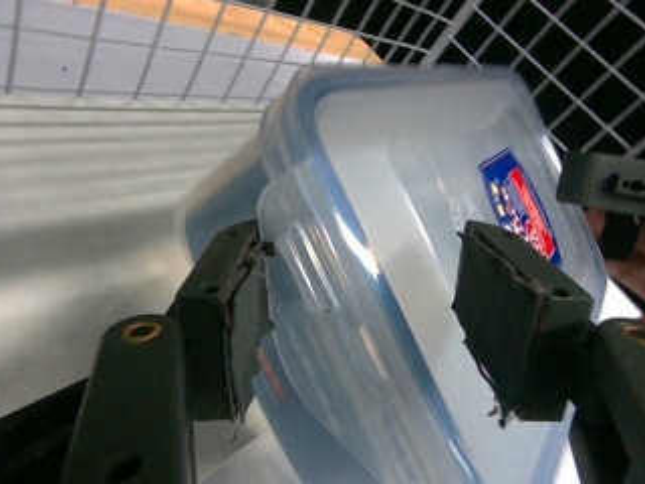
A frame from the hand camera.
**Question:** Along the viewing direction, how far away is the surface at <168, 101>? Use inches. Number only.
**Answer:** 8.4

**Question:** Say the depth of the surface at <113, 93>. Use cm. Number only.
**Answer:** 19.8

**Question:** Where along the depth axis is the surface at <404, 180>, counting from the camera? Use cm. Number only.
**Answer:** 11.4

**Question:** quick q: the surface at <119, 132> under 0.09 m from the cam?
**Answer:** No.

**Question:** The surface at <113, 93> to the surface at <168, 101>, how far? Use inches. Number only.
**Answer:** 1.0

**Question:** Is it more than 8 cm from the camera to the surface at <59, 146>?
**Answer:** Yes.

